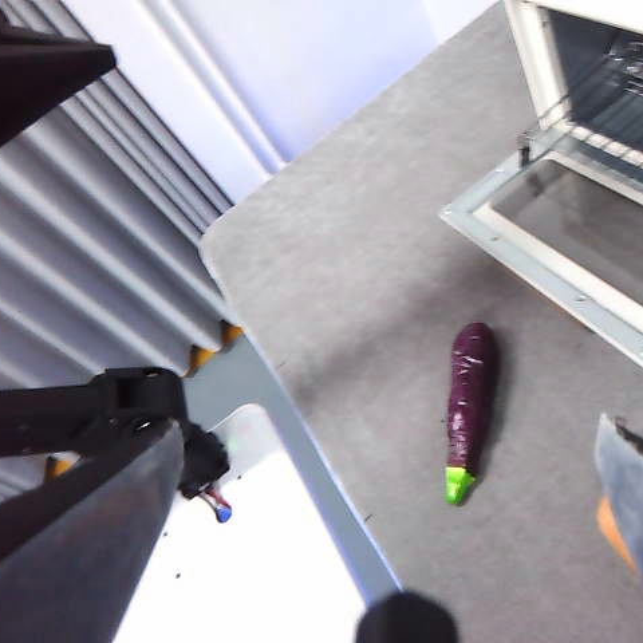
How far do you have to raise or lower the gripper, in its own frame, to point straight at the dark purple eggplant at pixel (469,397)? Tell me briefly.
It's 18.2 cm down.
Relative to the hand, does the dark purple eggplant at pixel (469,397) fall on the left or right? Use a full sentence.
To grasp the dark purple eggplant at pixel (469,397), the jaws have to slide right.
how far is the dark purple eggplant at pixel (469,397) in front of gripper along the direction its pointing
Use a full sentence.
Depth-wise, along the approach, the dark purple eggplant at pixel (469,397) lies in front of the fingers by 36.2 cm.
